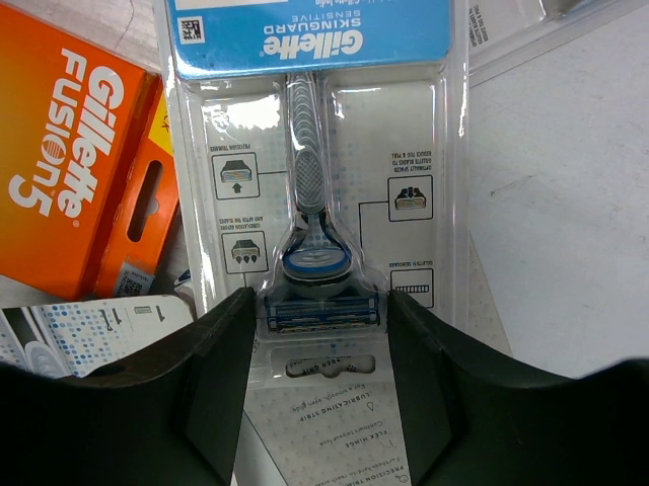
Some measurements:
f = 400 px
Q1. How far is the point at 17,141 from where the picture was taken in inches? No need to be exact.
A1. 6 inches

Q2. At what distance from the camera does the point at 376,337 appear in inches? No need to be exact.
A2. 6 inches

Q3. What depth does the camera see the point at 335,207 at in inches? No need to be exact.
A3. 6 inches

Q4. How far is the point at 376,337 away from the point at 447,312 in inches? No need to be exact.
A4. 1 inch

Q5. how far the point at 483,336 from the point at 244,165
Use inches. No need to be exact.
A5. 4 inches

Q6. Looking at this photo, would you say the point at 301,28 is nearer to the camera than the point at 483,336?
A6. Yes

